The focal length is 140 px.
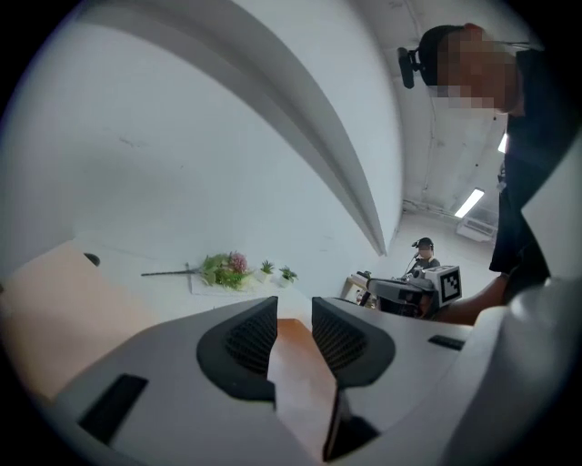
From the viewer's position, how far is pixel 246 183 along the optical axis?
0.45 meters

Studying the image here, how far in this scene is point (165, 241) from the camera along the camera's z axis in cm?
31.7

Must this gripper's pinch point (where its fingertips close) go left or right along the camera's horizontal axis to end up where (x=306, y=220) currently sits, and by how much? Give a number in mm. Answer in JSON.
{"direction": "right", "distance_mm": 67}

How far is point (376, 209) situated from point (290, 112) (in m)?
1.07

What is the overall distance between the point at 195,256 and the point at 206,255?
3.9 centimetres

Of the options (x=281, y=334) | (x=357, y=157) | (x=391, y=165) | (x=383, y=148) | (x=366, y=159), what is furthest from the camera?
(x=391, y=165)

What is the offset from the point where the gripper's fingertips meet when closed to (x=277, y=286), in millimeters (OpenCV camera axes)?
(-68, 179, 454)

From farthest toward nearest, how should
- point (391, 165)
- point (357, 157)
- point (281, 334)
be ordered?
1. point (391, 165)
2. point (357, 157)
3. point (281, 334)

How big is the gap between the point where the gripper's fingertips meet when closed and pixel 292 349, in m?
0.23

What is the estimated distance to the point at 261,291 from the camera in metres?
0.46

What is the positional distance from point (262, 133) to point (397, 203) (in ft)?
9.95

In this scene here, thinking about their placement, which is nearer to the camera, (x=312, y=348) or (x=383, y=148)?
(x=312, y=348)

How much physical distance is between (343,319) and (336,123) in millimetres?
655

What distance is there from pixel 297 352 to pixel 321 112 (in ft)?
2.49

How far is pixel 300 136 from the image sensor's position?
0.53 m

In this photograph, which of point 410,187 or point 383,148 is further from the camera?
point 410,187

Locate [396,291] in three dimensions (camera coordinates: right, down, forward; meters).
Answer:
(0.191, 0.109, 0.204)

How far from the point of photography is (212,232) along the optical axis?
412 mm

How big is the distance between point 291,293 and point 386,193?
1.43 metres

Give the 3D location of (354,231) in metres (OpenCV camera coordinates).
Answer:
(0.629, -0.005, 1.316)

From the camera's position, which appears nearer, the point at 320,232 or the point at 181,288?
the point at 181,288

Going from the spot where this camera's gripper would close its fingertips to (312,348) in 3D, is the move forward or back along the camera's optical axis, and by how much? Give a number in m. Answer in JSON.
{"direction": "forward", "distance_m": 0.117}

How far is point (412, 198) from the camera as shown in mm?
3008

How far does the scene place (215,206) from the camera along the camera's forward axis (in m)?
0.40

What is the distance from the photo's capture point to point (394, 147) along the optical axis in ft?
3.94

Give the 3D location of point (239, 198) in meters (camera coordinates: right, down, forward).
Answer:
(-0.178, -0.114, 0.445)

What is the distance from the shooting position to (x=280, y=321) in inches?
10.98
